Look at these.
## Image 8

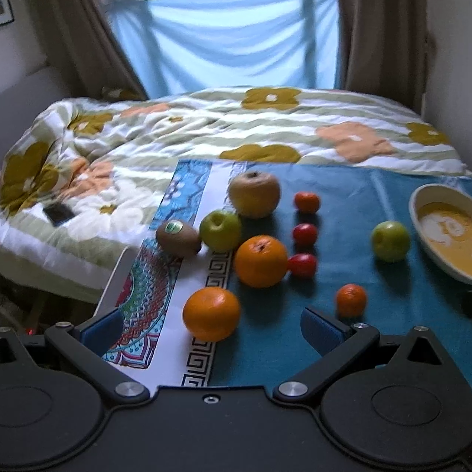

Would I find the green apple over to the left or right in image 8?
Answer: Right
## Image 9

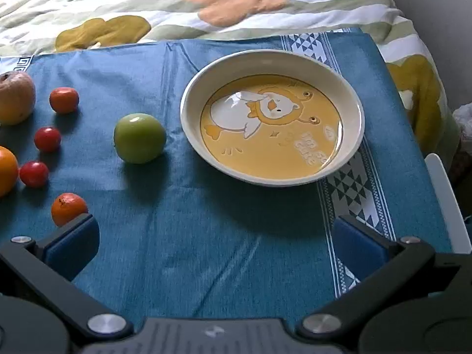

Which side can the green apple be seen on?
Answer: Left
